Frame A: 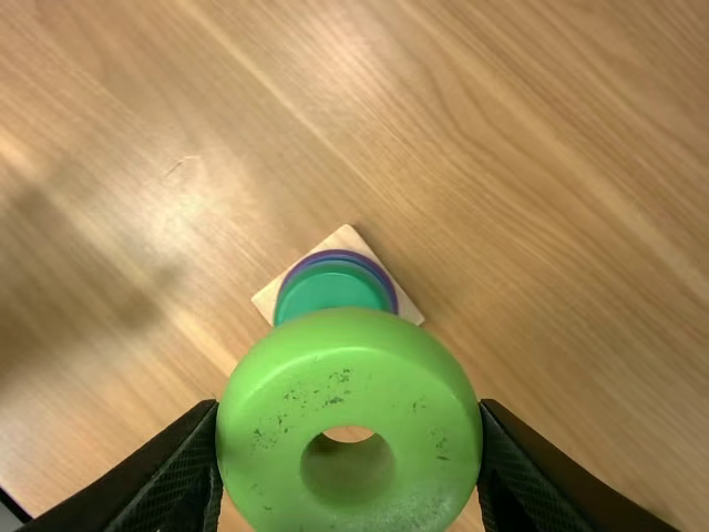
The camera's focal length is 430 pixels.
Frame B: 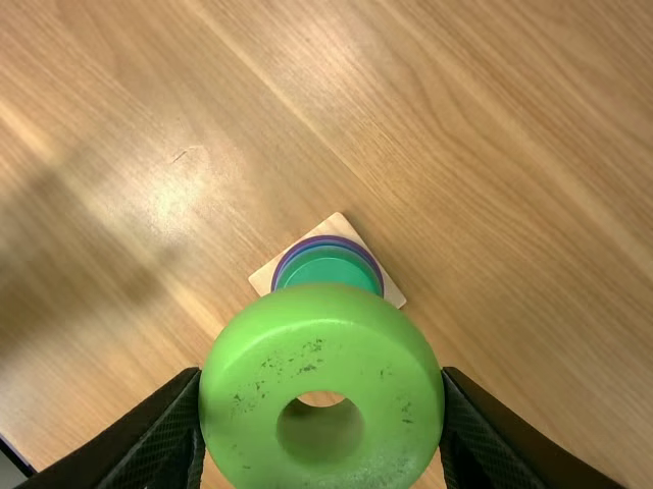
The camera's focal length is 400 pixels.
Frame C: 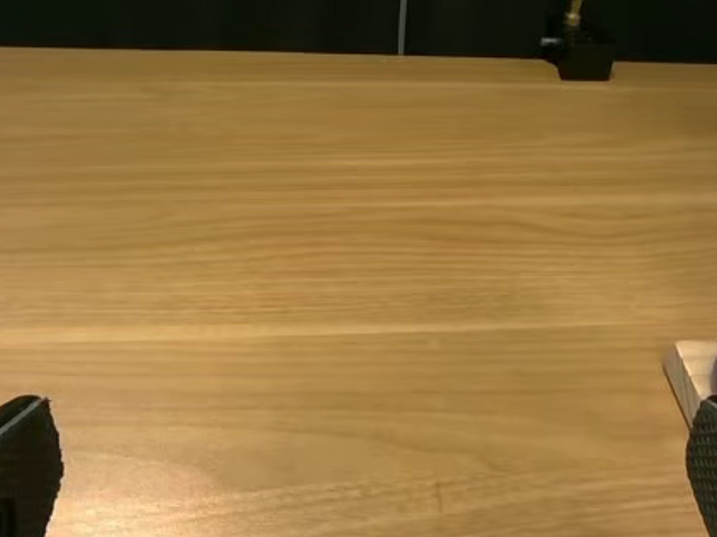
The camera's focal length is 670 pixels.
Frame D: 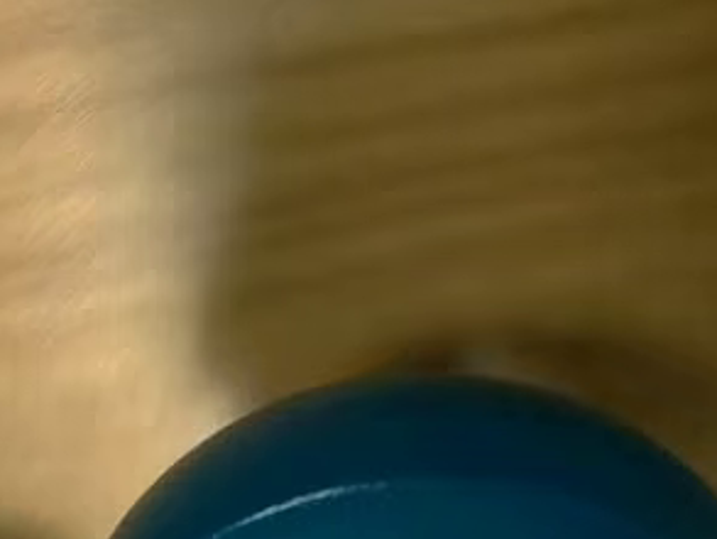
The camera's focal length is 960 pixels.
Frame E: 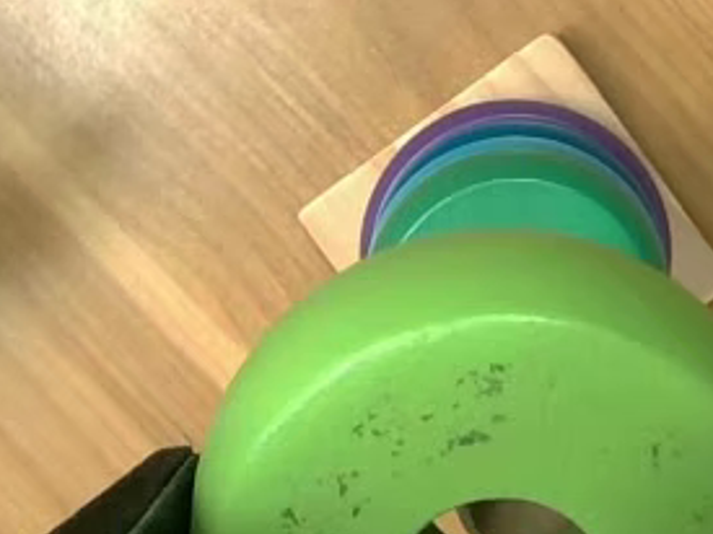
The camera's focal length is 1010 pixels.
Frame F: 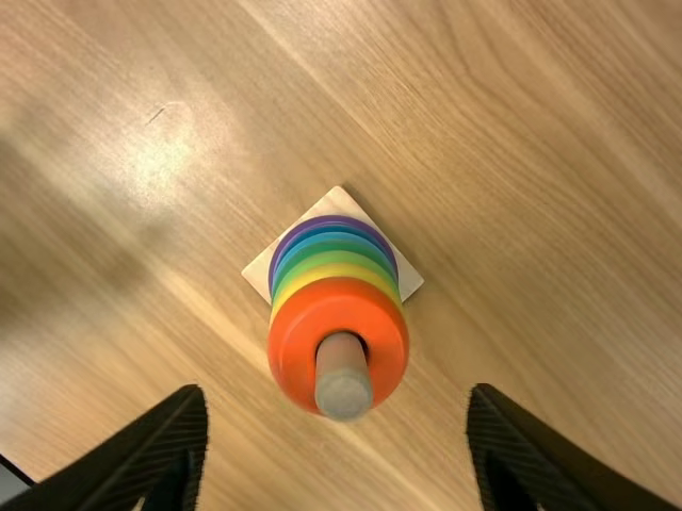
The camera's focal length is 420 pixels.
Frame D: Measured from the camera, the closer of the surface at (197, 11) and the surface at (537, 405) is the surface at (537, 405).
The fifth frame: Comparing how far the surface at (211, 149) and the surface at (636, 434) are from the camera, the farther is the surface at (211, 149).
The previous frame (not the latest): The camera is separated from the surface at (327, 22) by 28.0 centimetres.
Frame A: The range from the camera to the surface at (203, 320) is 30.7 centimetres.
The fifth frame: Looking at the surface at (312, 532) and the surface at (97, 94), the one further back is the surface at (97, 94).
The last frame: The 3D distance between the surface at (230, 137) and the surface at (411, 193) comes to 12.4 centimetres.
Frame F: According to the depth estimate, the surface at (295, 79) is 26.4 centimetres from the camera.
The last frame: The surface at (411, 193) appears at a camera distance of 27.6 centimetres.
